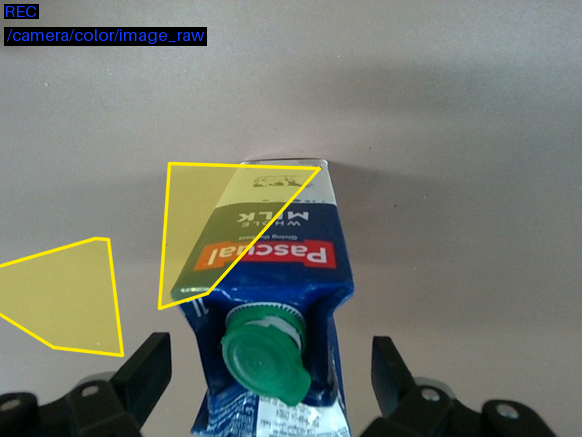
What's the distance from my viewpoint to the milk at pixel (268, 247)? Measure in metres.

0.149 metres

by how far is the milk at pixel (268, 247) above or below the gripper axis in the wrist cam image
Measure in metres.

Up: 0.053 metres

